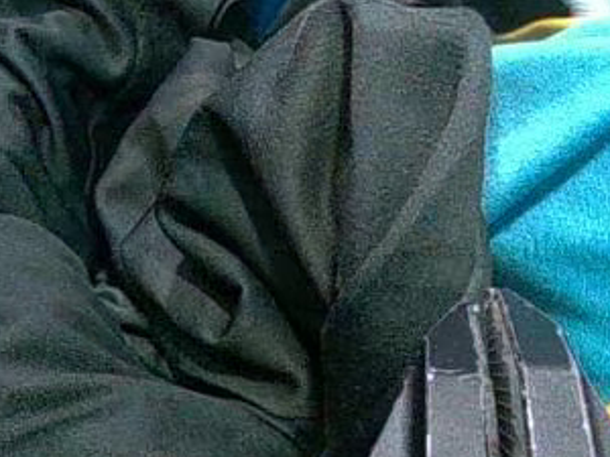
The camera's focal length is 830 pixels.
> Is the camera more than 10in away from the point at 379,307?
Nope.
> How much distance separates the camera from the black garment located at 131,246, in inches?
8.3in.
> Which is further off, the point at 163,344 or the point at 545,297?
The point at 163,344.
